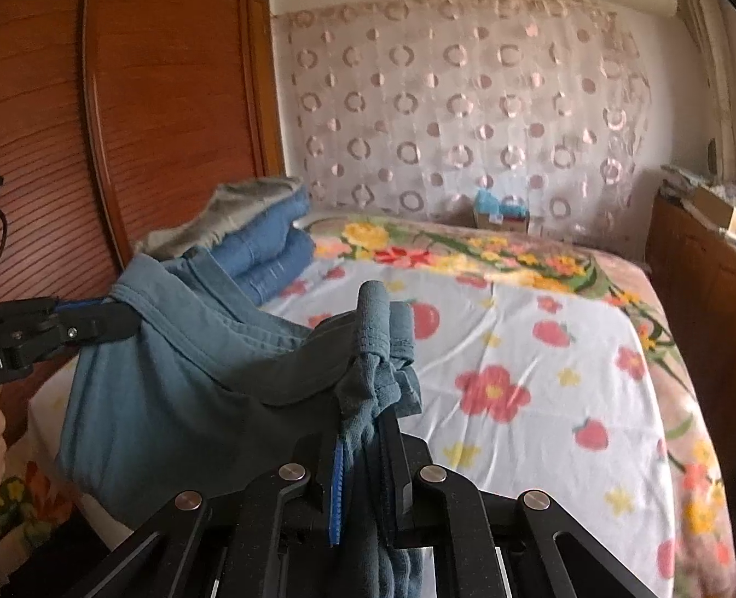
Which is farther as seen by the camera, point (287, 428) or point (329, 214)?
point (329, 214)

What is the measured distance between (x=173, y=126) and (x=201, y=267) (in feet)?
3.279

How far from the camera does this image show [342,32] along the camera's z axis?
164.0cm

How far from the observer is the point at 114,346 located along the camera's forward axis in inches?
5.44

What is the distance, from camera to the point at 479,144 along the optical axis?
1.776 m

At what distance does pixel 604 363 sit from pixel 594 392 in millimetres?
51

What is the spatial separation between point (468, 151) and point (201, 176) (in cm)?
149.3

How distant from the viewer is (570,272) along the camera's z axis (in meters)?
1.060

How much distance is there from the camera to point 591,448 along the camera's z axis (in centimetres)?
20.5

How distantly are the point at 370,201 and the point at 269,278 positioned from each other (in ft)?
6.174

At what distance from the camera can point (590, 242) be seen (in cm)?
171.1

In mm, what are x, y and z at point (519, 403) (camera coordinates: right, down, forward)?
(130, 87, 258)

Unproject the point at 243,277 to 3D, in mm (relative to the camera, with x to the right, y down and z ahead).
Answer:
(-156, -29, 403)

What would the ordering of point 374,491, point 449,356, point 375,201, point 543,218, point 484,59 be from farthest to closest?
1. point 375,201
2. point 543,218
3. point 484,59
4. point 449,356
5. point 374,491

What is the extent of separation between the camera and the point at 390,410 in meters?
0.109

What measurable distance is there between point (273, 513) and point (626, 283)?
134.8cm

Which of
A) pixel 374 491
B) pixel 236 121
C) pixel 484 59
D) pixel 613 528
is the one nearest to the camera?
pixel 374 491

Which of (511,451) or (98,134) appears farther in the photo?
(98,134)

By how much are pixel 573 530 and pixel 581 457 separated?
20.7cm

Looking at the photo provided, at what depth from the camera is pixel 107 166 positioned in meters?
0.660

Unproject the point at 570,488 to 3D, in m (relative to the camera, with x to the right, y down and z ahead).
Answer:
(0.146, 0.132, 0.181)

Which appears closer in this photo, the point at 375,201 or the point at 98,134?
the point at 98,134

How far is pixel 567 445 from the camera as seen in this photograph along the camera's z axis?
0.699 feet
